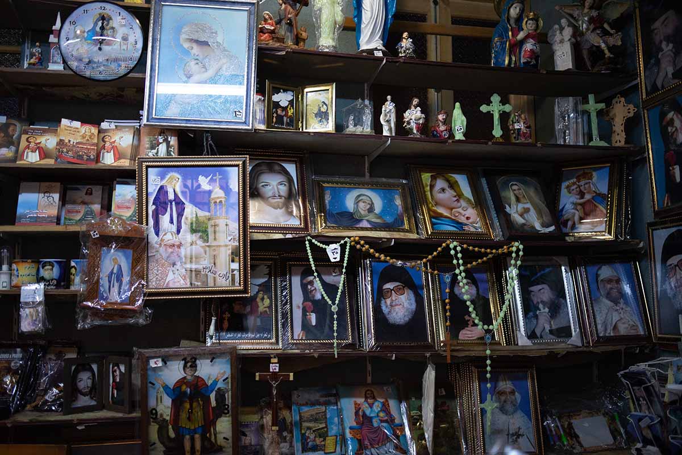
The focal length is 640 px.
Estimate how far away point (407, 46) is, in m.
3.535
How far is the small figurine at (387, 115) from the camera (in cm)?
347.1
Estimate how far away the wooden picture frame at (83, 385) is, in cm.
296.7
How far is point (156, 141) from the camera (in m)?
3.162
